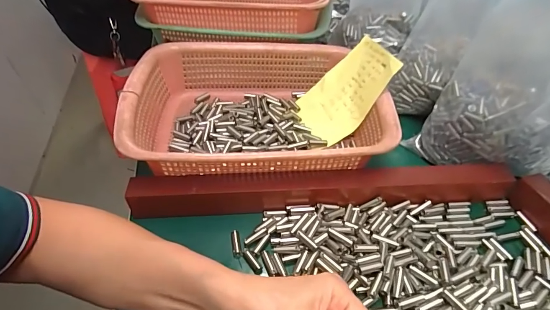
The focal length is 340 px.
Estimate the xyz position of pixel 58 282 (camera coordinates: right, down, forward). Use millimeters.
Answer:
(-184, 108, 285)

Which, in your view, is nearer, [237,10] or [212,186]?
[212,186]

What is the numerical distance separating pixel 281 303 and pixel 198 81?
13.88 inches

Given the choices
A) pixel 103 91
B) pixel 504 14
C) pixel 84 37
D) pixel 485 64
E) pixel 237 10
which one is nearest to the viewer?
pixel 504 14

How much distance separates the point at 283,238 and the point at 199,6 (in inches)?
13.17

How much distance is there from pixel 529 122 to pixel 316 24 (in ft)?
0.964

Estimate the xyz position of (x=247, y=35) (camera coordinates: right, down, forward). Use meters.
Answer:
(-0.040, -0.173, 0.485)

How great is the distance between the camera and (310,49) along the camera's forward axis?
478 millimetres

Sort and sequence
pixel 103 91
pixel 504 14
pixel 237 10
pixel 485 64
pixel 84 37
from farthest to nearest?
pixel 103 91
pixel 84 37
pixel 237 10
pixel 485 64
pixel 504 14

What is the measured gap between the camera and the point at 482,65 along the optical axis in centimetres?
39.1

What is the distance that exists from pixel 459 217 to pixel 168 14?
456mm

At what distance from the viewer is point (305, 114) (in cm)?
47.5

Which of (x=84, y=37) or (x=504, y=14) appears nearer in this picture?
(x=504, y=14)

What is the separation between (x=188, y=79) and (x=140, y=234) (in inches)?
10.42

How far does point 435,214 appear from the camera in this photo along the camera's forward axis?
0.357 m

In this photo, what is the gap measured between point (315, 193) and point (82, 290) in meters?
0.229

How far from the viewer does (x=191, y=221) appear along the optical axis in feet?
1.151

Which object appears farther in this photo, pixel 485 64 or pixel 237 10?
pixel 237 10

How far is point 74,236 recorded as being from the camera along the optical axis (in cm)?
27.3

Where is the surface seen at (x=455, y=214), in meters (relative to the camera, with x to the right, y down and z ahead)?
(0.195, 0.064, 0.361)

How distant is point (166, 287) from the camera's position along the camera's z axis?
0.251 meters

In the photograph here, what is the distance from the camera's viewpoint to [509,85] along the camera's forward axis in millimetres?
370

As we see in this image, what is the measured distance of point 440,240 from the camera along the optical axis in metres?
0.329
